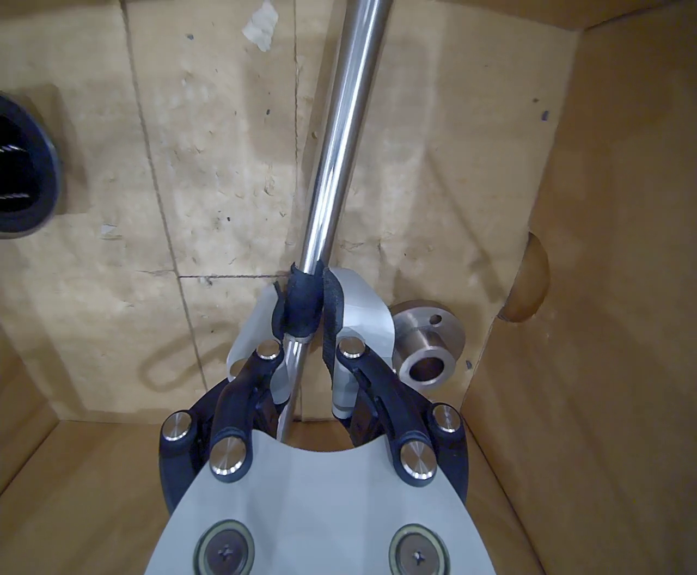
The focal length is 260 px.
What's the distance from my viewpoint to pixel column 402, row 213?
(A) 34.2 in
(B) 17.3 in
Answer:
B
